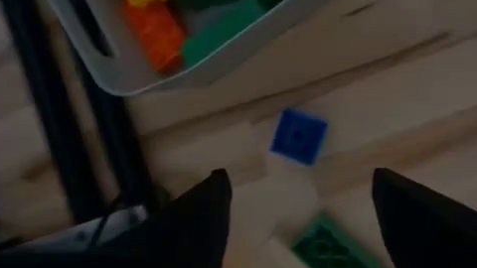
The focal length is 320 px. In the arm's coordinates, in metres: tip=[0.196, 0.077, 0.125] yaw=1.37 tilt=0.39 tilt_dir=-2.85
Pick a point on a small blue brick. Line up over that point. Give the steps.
Small blue brick: pixel (297, 135)
Going straight down, the gripper lands at: (322, 151)
Error right in the picture ≈ -0.017 m
Error up in the picture ≈ 0.012 m
Picture right, in the arm's axes = (cos(yaw), sin(yaw)) = (cos(1.37), sin(1.37)) = (0.199, 0.980)
Picture up, in the arm's axes = (-sin(yaw), cos(yaw)) = (-0.980, 0.199)
Move = error right × picture right + error up × picture up = -0.017 × (0.199, 0.980) + 0.012 × (-0.980, 0.199) = (-0.015, -0.014) m
Target = tip + move = (0.196, 0.077) + (-0.015, -0.014) = (0.181, 0.063) m
Distance to move = √((-0.015)² + (-0.014)²) = 0.021 m
Lined up before moving (within 0.02 m)? 0.021 ≥ 0.02, so no
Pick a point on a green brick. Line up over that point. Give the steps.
Green brick: pixel (339, 257)
Going straight down, the gripper lands at: (322, 151)
Error right in the picture ≈ 0.012 m
Error up in the picture ≈ -0.073 m
Picture right, in the arm's axes = (cos(yaw), sin(yaw)) = (cos(1.37), sin(1.37)) = (0.199, 0.980)
Picture up, in the arm's axes = (-sin(yaw), cos(yaw)) = (-0.980, 0.199)
Move = error right × picture right + error up × picture up = 0.012 × (0.199, 0.980) + (-0.073) × (-0.980, 0.199) = (0.074, -0.003) m
Target = tip + move = (0.196, 0.077) + (0.074, -0.003) = (0.270, 0.074) m
Distance to move = √(0.074² + (-0.003)²) = 0.074 m
Lined up before moving (within 0.02 m)? 0.074 ≥ 0.02, so no
